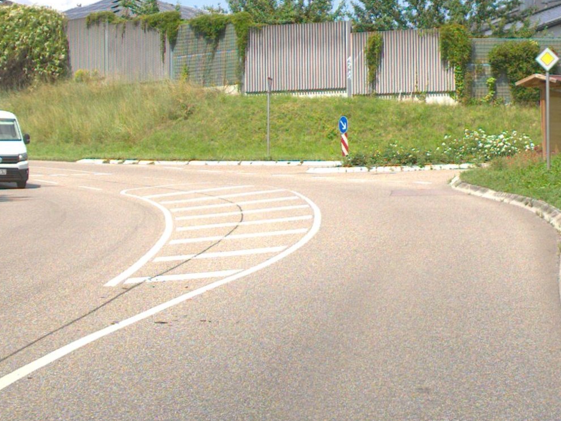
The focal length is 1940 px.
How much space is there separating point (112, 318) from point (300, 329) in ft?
5.65

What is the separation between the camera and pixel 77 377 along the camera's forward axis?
481 inches

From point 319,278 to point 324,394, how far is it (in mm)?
9153

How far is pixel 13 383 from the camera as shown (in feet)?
38.9

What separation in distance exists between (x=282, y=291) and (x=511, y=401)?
776cm

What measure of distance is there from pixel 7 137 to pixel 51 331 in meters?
42.7

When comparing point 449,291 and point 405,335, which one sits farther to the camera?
point 449,291

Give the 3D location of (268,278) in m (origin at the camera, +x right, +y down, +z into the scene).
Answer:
(-0.13, 0.72, 20.71)

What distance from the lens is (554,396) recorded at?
1172 centimetres

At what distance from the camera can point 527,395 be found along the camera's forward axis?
38.7 ft

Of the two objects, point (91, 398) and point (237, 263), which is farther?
point (237, 263)

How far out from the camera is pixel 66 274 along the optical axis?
68.7ft

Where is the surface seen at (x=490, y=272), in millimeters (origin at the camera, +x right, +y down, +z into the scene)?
(2384, 701, 21931)

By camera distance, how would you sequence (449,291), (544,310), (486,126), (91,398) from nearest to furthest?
(91,398) → (544,310) → (449,291) → (486,126)

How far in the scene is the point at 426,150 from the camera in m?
65.6

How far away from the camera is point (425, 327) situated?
15.7 m

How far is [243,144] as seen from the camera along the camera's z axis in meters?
79.3

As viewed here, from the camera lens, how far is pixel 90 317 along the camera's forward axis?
16.2 metres

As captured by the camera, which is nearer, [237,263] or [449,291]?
[449,291]

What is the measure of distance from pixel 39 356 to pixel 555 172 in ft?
105

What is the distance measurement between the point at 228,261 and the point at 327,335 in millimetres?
8590

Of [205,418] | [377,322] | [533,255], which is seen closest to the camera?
[205,418]

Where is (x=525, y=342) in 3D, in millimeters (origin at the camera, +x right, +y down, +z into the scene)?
(1854, 996, 14659)
